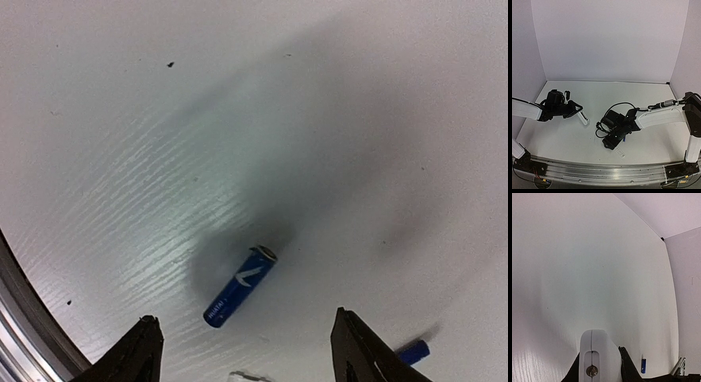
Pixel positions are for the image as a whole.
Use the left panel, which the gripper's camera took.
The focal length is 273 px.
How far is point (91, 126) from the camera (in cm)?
11.3
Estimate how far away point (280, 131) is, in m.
0.109
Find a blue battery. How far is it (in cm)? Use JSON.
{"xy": [240, 287], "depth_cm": 10.8}
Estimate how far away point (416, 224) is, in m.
0.110
